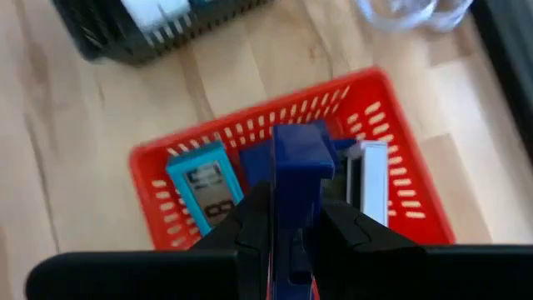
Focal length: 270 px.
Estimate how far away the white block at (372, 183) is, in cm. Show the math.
Actual span: about 2.5 cm
Edges: (346, 183), (387, 183)
Span in pixels = 387 - 346 = 41 px
Depth = focal length * actual span / span in pixels = 270 * 2.5 / 41 = 16.5 cm
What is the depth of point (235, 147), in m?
0.181
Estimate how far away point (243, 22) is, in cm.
21.6
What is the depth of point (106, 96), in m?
0.205
